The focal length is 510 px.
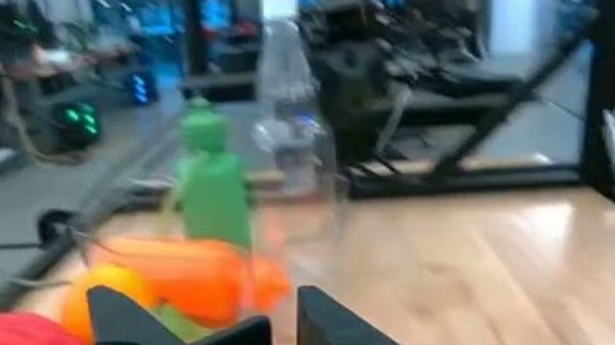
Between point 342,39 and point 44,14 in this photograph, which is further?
point 44,14

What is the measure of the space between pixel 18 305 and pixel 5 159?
4.07 m

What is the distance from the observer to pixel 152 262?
1.450 feet

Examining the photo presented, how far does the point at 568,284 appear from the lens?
0.52 meters

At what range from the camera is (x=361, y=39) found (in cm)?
61.0

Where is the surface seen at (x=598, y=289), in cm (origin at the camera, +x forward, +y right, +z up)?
(50.5, 27.6, -11.3)

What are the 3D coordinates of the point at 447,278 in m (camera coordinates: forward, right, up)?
(0.537, 0.144, -0.111)

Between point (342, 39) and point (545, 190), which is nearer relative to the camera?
point (342, 39)

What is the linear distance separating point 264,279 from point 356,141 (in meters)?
0.37

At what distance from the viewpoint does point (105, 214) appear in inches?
30.13

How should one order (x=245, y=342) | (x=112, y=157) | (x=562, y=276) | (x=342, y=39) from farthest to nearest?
(x=112, y=157)
(x=342, y=39)
(x=562, y=276)
(x=245, y=342)

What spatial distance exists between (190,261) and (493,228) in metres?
0.39

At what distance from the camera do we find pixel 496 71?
3.681 feet

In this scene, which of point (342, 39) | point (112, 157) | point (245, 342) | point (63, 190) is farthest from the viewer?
point (112, 157)

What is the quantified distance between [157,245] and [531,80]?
21.28 inches

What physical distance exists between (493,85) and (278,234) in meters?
0.73

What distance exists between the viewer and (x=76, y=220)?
2.297 feet

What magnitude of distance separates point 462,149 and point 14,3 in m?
4.89

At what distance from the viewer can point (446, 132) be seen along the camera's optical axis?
105.6 centimetres

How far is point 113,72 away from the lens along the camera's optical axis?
16.219ft

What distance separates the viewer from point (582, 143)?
745 millimetres

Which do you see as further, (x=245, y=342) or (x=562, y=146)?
(x=562, y=146)

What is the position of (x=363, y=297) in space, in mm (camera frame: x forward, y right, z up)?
(510, 55, -126)
